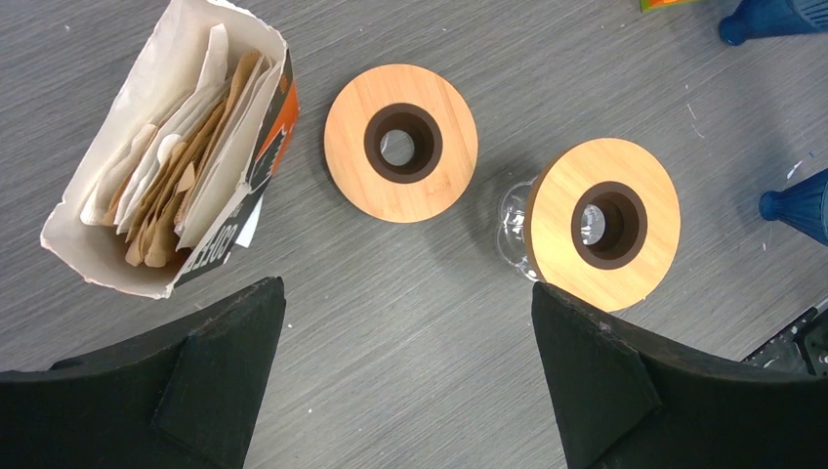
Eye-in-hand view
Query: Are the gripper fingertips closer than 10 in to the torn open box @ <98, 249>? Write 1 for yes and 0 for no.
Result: 1
